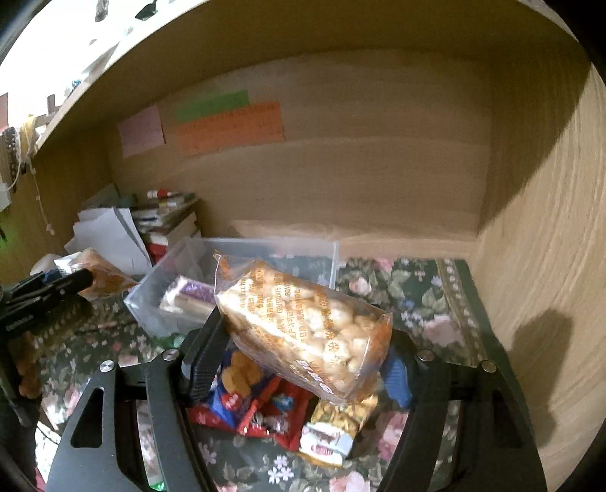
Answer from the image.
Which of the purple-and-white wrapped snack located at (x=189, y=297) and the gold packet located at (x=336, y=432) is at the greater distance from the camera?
The purple-and-white wrapped snack lies farther out.

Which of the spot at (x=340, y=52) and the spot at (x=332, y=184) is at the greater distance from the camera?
The spot at (x=332, y=184) lies farther out.

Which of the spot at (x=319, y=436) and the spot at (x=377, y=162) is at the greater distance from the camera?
The spot at (x=377, y=162) lies farther out.

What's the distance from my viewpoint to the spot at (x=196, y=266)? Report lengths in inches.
About 15.2 inches.

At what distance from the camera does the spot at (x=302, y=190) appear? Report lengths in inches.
I'd say 14.0 inches.

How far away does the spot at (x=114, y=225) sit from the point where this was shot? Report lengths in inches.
It's 12.8 inches away.

